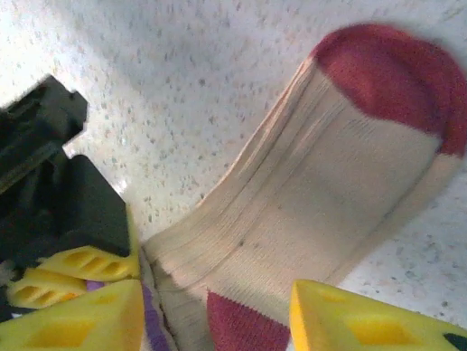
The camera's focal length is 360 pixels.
L/R offset to the beige sock at (x=346, y=181) from the tips?
65 mm right.
So how far away from us is the beige sock at (x=346, y=181) in this picture?
175 mm.
